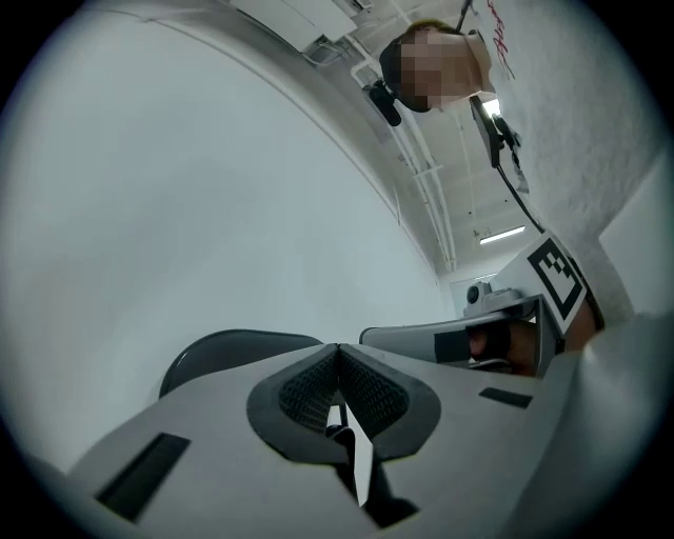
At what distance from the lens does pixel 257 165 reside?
0.40 meters

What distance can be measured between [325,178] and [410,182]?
7.850ft

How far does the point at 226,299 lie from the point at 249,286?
56 mm

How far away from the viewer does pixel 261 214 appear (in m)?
0.39

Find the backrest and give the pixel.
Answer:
[226, 354]

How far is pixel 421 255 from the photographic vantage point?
2305mm

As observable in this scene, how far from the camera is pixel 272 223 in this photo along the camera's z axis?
0.41m

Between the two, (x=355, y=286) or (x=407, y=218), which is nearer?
(x=355, y=286)

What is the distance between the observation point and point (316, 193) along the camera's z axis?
60.6cm

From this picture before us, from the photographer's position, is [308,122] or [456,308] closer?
[308,122]

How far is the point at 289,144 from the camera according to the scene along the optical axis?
0.54 m

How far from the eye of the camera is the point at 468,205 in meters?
2.95

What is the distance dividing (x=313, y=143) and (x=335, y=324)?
861mm

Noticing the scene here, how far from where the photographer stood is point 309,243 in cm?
50.5

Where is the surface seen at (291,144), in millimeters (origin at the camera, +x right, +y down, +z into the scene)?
(-193, -521, 551)

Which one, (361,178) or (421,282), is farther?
(421,282)

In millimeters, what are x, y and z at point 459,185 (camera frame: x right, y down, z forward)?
(2533, -1732, 2589)

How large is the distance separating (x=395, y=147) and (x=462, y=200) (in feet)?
7.27
